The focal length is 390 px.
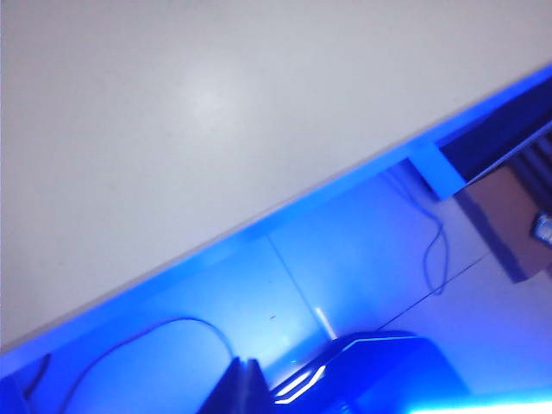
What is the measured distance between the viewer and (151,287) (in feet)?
0.389

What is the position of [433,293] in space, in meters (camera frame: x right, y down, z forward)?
(0.359, 0.205, 0.942)

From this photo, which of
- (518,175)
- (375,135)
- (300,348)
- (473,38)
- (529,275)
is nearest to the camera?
(375,135)

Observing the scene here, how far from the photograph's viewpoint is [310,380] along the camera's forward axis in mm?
742

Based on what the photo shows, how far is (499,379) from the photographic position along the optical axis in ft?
2.957

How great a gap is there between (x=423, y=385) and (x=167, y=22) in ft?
2.590

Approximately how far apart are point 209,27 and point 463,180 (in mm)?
905

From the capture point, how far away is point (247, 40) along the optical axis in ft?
0.519

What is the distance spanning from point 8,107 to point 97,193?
0.043 metres

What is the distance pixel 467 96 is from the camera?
0.551 feet

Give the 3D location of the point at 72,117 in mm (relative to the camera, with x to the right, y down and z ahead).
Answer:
(-70, -30, 131)

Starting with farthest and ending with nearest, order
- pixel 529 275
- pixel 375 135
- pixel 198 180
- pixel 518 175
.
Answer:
pixel 518 175 → pixel 529 275 → pixel 375 135 → pixel 198 180

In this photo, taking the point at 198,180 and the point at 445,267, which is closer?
the point at 198,180

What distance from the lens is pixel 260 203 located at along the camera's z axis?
131mm

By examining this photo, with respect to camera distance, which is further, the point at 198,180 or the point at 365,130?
the point at 365,130

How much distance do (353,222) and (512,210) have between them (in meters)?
0.431

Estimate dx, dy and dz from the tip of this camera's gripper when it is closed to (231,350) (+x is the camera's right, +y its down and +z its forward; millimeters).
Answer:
(-96, 252, 704)

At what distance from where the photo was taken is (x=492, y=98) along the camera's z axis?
174 millimetres

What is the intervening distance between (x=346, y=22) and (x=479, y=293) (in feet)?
3.145

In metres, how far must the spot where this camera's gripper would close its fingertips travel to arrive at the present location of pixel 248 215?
0.049

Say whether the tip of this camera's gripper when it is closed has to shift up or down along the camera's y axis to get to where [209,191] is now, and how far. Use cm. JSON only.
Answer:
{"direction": "up", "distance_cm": 4.3}

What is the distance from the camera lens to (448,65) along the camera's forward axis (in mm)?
173

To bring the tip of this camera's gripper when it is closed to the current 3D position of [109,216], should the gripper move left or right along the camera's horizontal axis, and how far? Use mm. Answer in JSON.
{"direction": "left", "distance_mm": 44}

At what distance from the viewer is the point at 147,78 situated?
0.142 metres

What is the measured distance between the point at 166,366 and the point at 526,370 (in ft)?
2.686

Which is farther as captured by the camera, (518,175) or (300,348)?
(518,175)

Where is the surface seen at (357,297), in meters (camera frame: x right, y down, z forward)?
(0.170, 0.205, 0.899)
